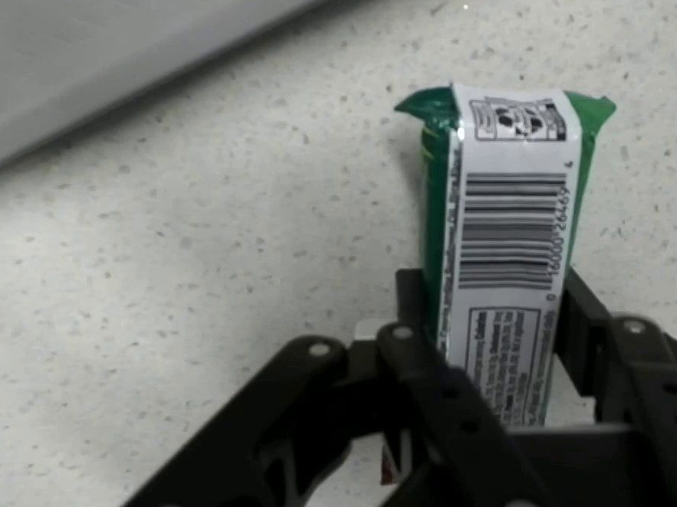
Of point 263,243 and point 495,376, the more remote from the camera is point 263,243.
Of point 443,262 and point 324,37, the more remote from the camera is point 324,37.
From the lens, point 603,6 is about 0.155 m away.
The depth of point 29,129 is 0.167 m.
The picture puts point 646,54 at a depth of 0.159 m.
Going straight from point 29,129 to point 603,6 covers 0.169 m.
